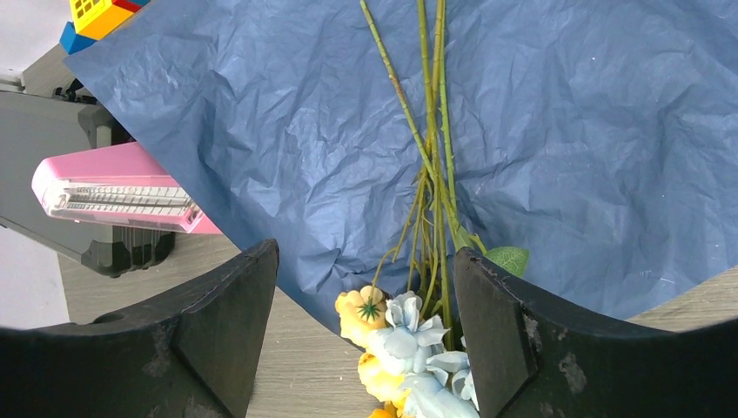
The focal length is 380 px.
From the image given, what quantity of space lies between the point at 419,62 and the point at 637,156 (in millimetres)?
201

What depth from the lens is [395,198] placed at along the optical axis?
37.7 cm

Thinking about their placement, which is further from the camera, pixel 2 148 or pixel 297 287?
pixel 2 148

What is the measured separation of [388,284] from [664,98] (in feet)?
0.88

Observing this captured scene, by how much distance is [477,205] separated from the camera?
33.9 centimetres

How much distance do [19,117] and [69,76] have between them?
158mm

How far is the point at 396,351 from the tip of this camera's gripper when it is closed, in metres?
0.16

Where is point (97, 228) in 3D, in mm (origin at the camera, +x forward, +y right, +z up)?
(456, -334, -22)

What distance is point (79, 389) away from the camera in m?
0.05

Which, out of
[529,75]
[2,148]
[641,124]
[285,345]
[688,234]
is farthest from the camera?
[2,148]

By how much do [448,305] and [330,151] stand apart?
7.77 inches

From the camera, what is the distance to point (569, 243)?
302 mm

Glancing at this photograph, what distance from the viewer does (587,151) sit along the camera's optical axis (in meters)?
0.29

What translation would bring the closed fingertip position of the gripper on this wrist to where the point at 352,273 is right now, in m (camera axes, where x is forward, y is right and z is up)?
(0.248, -0.016, -0.050)

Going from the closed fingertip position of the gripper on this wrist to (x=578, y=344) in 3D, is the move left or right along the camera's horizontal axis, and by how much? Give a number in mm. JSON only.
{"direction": "right", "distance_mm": 37}

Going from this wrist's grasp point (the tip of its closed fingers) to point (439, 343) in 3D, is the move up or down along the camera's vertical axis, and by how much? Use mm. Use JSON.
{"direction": "down", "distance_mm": 85}

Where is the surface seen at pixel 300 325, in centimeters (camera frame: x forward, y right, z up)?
(45.2, -8.5, -13.8)

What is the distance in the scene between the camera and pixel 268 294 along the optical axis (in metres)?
0.14

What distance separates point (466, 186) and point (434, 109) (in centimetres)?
7.7

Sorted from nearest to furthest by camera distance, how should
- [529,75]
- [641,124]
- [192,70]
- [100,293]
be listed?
[641,124] < [529,75] < [192,70] < [100,293]

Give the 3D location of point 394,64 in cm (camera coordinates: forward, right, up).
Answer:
(37.0, 2.3, 14.4)

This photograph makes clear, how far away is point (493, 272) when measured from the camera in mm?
112

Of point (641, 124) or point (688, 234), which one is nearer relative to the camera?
point (688, 234)

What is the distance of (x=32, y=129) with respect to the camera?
50.1 centimetres

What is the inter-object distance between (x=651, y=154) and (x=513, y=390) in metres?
0.26

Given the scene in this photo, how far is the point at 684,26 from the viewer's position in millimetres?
270
